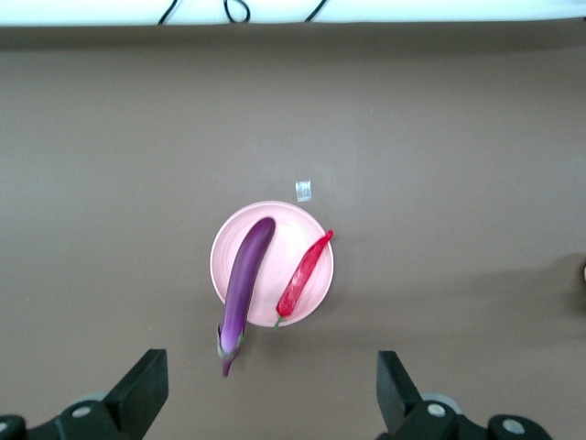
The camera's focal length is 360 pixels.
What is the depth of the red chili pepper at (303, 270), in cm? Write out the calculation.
Actual size ≈ 15.9 cm
Opposite edges: (274, 326), (322, 236)
Apparent size = √((322 - 274)² + (326 - 236)²) = 102 px
Depth = focal length × actual size / apparent size = 360 × 15.9 / 102 = 56.1 cm
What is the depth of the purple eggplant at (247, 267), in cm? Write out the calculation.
Actual size ≈ 21.6 cm
Opposite edges: (221, 359), (262, 218)
Apparent size = √((262 - 221)² + (359 - 218)²) = 147 px
Depth = focal length × actual size / apparent size = 360 × 21.6 / 147 = 52.9 cm
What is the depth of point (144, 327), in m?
0.60
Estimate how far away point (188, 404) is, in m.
0.59
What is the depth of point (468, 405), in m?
0.57
